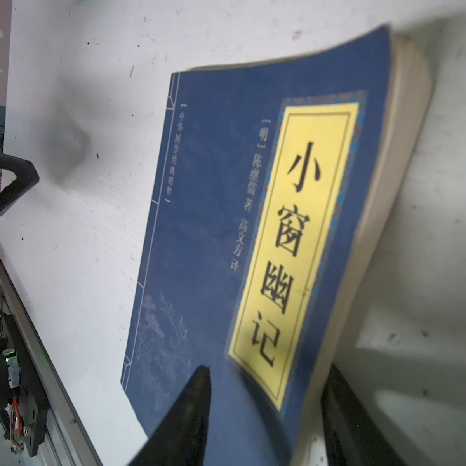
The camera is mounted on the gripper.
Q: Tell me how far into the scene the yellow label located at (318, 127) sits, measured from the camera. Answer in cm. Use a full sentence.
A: Along the camera's viewing axis, the yellow label located at (318, 127) is 8.0 centimeters out.
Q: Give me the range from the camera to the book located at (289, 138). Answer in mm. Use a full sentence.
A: The range from the camera to the book located at (289, 138) is 89 millimeters.
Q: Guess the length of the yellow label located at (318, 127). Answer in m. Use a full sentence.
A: The object referred to as the yellow label located at (318, 127) is roughly 0.092 meters long.
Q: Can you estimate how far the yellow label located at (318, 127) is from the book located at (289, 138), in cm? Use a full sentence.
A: The vector from the book located at (289, 138) to the yellow label located at (318, 127) has a length of 1.2 centimeters.
